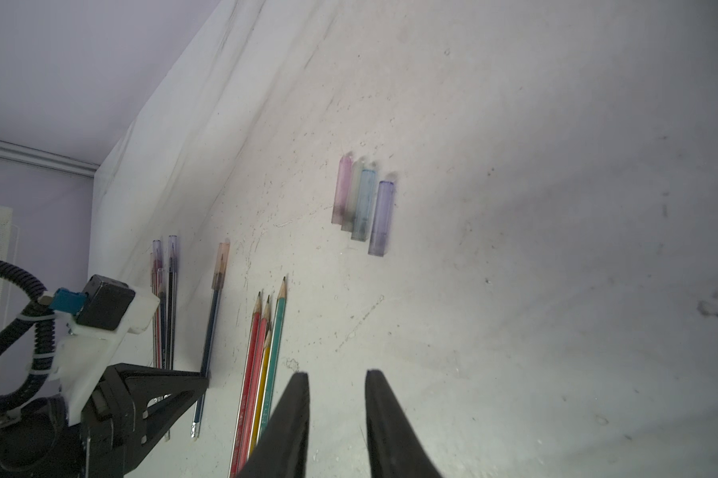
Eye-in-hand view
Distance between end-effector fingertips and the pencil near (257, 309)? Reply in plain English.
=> Straight-line range from the fingertips to the pencil near (257, 309): 0.166 metres.
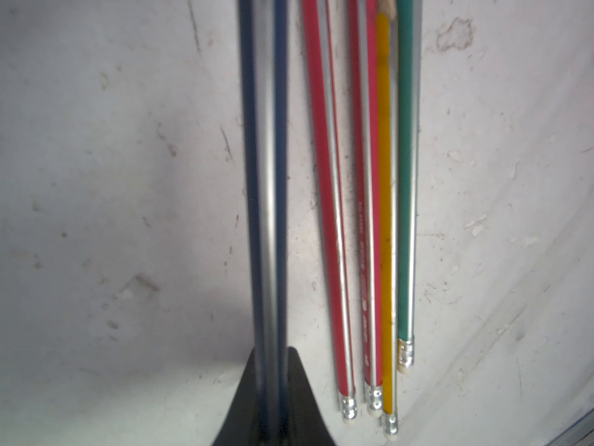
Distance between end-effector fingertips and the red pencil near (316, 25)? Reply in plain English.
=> Straight-line range from the fingertips to the red pencil near (316, 25): 0.105 metres.
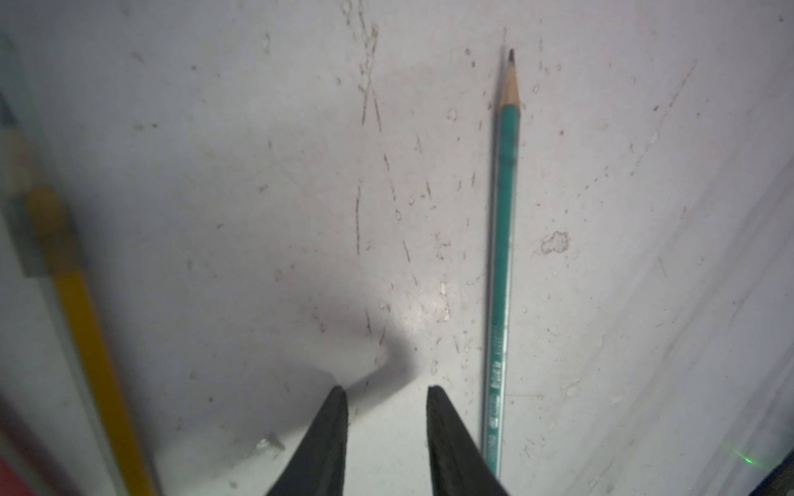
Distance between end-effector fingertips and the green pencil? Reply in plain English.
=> Straight-line range from the fingertips to the green pencil: 0.104 metres.
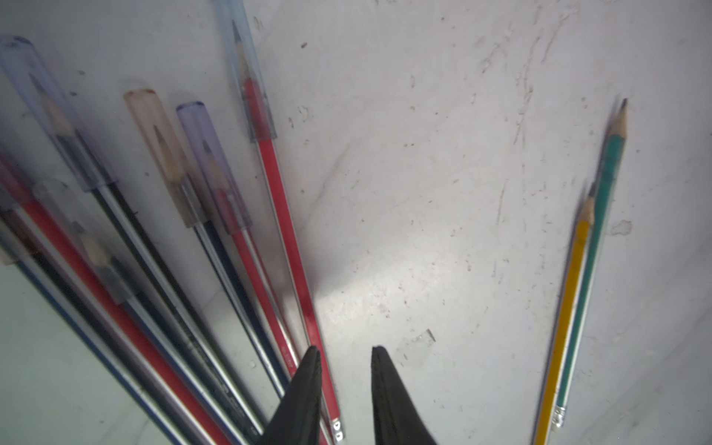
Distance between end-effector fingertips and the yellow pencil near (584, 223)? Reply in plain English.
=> Straight-line range from the fingertips to the yellow pencil near (584, 223): 0.140 metres.
